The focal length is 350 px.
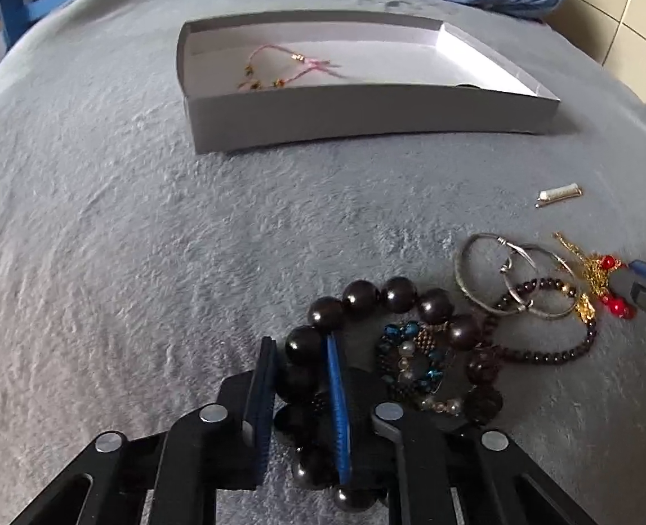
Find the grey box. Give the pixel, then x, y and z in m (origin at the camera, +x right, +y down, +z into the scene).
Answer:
[360, 112], at (0.022, -0.085, 0.185)

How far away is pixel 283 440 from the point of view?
0.102 m

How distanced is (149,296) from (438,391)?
11.9 centimetres

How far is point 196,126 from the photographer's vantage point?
15.9 cm

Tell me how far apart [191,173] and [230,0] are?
0.446 meters

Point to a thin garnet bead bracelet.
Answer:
[546,341]

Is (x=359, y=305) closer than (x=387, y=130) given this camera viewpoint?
Yes

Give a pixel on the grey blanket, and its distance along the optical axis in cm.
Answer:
[78,256], 13.6 cm

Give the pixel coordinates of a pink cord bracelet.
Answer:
[286,67]

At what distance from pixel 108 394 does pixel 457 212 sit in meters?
0.183

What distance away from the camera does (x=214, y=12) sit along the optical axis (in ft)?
1.216

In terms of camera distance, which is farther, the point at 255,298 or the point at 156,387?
the point at 255,298

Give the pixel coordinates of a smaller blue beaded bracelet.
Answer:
(413,357)

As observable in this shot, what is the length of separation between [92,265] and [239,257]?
0.071 meters

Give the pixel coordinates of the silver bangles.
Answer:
(512, 273)

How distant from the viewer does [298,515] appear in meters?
0.089

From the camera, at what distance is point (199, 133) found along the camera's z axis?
16.4 centimetres

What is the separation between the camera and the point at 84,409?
0.319ft

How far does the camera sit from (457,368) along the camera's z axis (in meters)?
0.124

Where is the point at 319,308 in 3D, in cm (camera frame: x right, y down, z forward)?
(-0.1, 1.7, 12.5)

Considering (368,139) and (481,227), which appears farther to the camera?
(368,139)

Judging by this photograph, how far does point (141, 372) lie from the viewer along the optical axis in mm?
111

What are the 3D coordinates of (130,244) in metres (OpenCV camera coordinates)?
(-0.089, -0.008, 0.143)
